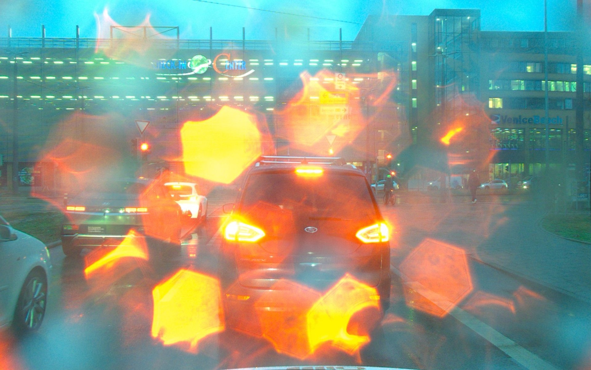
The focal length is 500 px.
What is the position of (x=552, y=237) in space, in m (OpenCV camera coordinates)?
(6.10, 1.28, 12.01)

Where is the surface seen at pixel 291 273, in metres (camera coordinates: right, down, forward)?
(-0.08, 0.81, 4.63)

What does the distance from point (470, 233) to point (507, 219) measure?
407cm

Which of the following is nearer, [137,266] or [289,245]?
[289,245]

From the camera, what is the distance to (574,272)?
26.5 feet

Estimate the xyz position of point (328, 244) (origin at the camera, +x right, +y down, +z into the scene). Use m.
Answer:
(0.26, 0.57, 4.69)

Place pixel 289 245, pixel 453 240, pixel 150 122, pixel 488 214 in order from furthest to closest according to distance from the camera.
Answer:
pixel 150 122 > pixel 488 214 > pixel 453 240 > pixel 289 245

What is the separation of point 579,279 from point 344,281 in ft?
15.5

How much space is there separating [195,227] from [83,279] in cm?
818

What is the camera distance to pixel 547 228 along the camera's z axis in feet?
44.8

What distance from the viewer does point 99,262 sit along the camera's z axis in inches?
375

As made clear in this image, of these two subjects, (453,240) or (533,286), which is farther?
(453,240)

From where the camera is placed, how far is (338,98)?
1070 inches

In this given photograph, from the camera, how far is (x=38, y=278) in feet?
16.0

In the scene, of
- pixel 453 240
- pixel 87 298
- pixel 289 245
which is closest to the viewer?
pixel 289 245

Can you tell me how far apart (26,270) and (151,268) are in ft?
16.7

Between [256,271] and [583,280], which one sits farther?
[583,280]

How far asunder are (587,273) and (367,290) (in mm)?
5143

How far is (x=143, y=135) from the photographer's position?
1003 inches

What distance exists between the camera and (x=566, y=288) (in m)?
7.11

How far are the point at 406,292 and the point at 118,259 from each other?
21.9 feet

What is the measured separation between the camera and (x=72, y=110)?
7974cm

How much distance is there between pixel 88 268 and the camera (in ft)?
31.0
